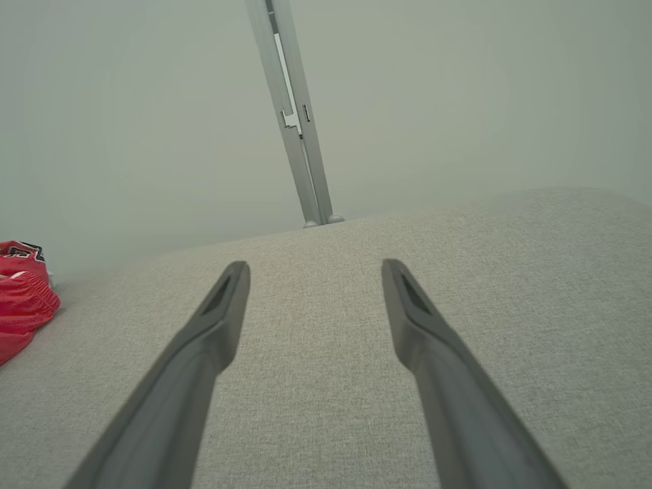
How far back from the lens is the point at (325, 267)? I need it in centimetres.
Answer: Approx. 34.9 centimetres
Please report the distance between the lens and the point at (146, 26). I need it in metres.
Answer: Approx. 0.536 metres
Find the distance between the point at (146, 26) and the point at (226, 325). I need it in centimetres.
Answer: Approx. 66.3 centimetres
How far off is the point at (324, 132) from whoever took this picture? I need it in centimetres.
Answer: Approx. 64.0 centimetres
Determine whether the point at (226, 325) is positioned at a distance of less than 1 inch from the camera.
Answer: No
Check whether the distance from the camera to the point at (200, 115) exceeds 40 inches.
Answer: No
